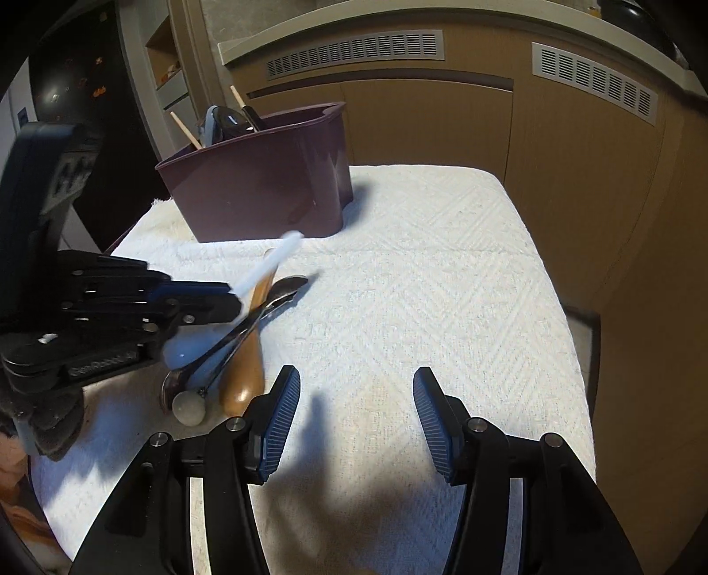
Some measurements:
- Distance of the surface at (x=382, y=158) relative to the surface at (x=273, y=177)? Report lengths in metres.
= 0.605
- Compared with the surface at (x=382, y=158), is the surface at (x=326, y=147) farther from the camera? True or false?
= False.
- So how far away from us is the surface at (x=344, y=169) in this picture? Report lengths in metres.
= 0.235
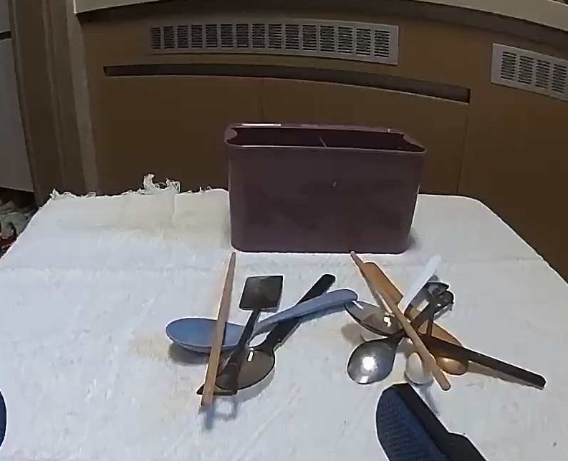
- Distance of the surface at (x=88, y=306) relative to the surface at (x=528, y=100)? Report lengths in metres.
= 0.856
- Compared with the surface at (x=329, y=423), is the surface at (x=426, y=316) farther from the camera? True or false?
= True.
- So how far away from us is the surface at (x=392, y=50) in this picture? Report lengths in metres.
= 0.823
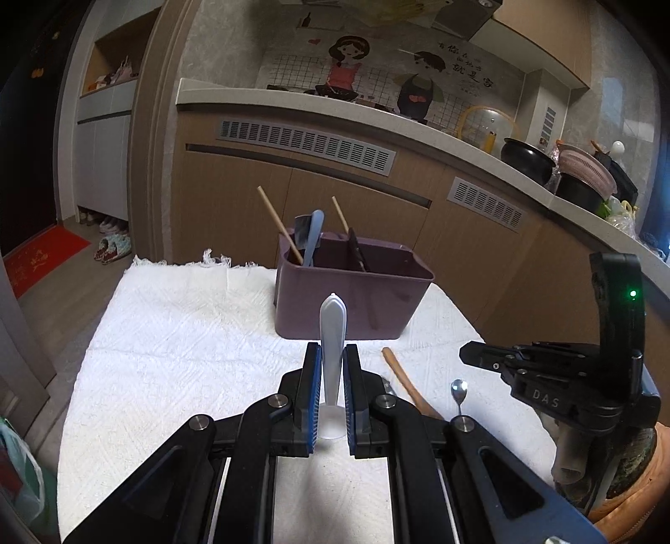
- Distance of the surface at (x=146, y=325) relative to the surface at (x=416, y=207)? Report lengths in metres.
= 0.748
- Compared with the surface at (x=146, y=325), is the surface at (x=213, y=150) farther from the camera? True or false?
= True.
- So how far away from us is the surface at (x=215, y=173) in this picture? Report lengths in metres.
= 0.787
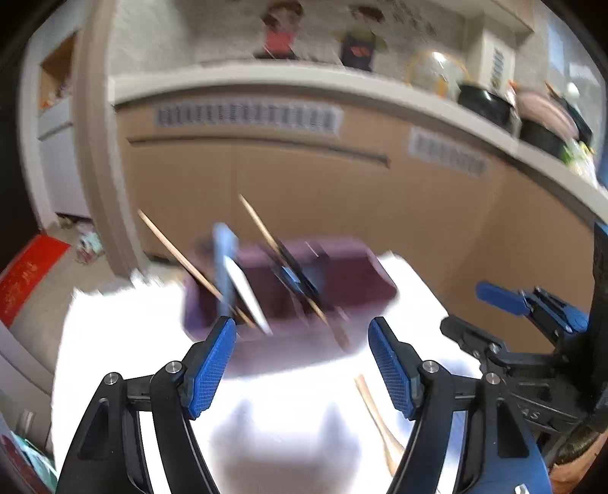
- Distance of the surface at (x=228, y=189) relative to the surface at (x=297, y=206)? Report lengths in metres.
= 0.228
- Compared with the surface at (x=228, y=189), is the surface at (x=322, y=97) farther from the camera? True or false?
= False.
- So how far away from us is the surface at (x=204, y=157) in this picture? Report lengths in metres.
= 0.635
